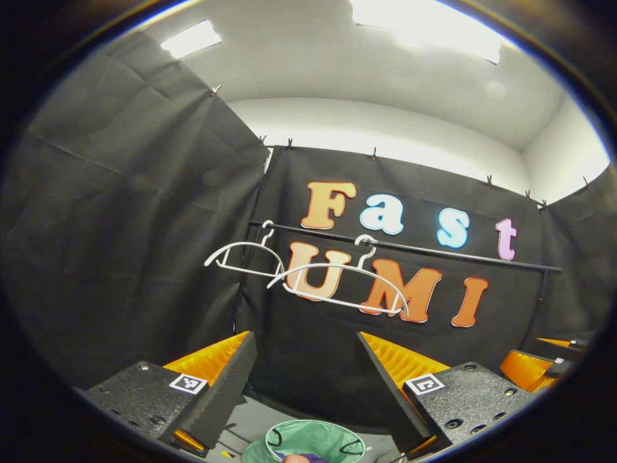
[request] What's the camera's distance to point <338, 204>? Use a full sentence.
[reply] The distance between the lens and point <338, 204> is 1033 millimetres.
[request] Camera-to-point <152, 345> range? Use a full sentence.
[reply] The range from the camera to point <152, 345> is 567 millimetres.
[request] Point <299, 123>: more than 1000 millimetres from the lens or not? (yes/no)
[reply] Yes
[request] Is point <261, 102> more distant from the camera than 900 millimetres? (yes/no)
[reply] Yes
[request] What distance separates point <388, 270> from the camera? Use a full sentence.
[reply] From the viewpoint of this photo, point <388, 270> is 901 millimetres away.
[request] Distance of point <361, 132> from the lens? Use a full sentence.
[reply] Point <361, 132> appears at a camera distance of 1548 millimetres.
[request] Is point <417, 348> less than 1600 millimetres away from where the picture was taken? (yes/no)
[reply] Yes
